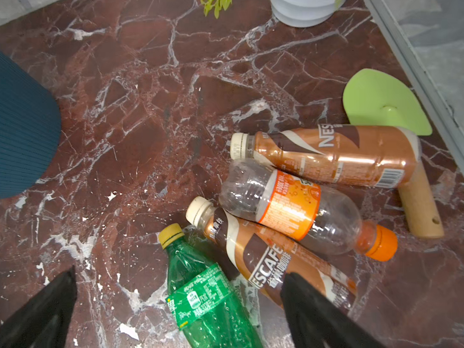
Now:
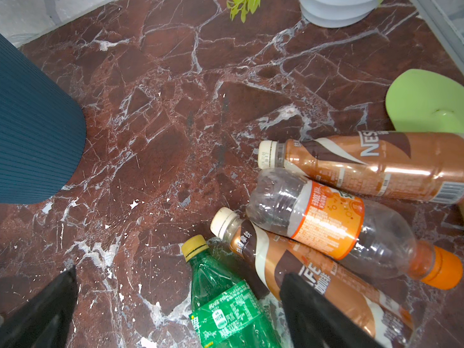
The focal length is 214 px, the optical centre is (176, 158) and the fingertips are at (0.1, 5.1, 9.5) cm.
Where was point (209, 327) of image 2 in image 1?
[184, 308]
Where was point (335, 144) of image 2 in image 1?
[298, 136]
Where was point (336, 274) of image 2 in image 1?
[296, 252]
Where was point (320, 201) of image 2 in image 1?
[283, 188]
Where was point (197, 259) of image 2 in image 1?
[173, 247]
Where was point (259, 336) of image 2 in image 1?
[230, 312]
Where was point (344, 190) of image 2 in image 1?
[305, 178]
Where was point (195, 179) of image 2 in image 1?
[172, 170]
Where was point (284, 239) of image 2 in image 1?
[252, 223]
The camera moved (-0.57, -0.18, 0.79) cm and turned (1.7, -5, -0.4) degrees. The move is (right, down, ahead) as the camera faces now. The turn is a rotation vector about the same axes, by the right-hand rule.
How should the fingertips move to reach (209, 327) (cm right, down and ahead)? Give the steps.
Match in image 1: (184, 308)
Lens distortion: small
Corrected for the turn = (184, 308) rotated by (-1.7, 5, 0.4) degrees = (202, 319)
Disparity in y = 319 - 327 = -8 px, too small to triangulate
Estimated depth ≈ 20.8 cm
Right of the camera ≈ 3.2 cm
Down from the camera ≈ 15.3 cm
From the fingertips = (right, down, depth) - fingertips = (3.2, 15.3, 20.8) - (0.1, 5.1, 9.5) = (3.1, 10.2, 11.3) cm
Is that point where the fingertips would close? no
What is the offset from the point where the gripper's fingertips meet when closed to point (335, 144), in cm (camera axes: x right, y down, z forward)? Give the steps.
Match in image 1: (298, 136)
Lens distortion: small
Corrected for the turn = (298, 136) rotated by (-1.7, 5, 0.4) degrees = (324, 142)
Disparity in x = 324 - 335 = -11 px
Pixels from centre = 324 - 176 = 148 px
Depth = (focal length × move right - pixels from centre × move ahead) / disparity = (214 × (-0.57) - 148 × 0.79) / (-11) = (-121.98 - 116.92) / (-11) = -238.9 / (-11) = 21.7 cm
Right of the camera = (x - centre x) × depth / focal length = (335 - 176) × 21.7 / 214 = 16.1 cm
Down from the camera = (y - centre y) × depth / focal length = (144 - 158) × 21.7 / 214 = -1.4 cm
From the fingertips = (right, down, depth) - fingertips = (16.1, -1.4, 21.7) - (0.1, 5.1, 9.5) = (16.0, -6.5, 12.2) cm
Is that point where the fingertips would close? no
